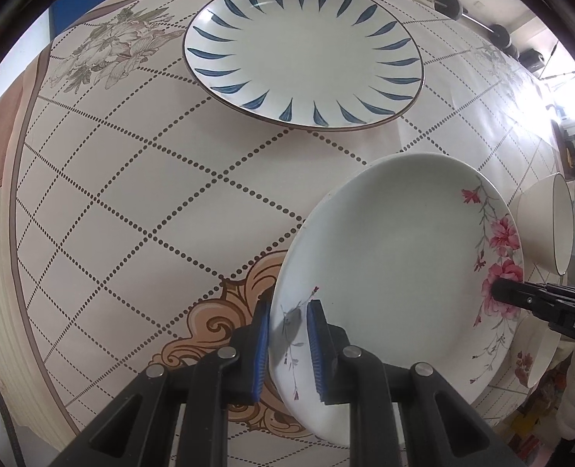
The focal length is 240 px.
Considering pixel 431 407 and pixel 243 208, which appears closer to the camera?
pixel 431 407

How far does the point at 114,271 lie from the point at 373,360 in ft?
0.580

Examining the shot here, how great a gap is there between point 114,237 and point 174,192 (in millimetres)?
60

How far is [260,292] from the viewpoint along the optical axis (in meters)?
0.152

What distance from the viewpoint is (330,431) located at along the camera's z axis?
0.109 metres

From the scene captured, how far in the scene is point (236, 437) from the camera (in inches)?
5.91

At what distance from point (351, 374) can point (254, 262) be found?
0.098m

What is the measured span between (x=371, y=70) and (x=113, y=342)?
313 mm

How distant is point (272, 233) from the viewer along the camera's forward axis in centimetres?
15.2

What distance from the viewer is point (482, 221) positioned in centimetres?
13.7

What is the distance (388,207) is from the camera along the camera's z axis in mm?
136

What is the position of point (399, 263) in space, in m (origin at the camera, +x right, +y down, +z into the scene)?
(0.077, 0.020, 0.149)

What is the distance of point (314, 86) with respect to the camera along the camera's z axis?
15.2cm

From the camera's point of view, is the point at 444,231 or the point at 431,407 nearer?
the point at 431,407

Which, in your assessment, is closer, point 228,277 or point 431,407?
point 431,407

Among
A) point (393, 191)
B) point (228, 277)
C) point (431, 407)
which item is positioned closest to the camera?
point (431, 407)

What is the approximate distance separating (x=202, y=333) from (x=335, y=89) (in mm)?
204

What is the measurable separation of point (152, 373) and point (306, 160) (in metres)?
0.146

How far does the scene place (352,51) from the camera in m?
0.156

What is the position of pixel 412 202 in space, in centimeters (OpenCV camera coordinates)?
(8.2, -2.1, 13.9)

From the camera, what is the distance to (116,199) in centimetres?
14.2

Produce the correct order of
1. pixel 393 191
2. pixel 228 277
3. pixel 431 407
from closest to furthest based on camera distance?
pixel 431 407 < pixel 393 191 < pixel 228 277

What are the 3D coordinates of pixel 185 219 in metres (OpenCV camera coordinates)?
(-0.068, -0.010, 0.147)
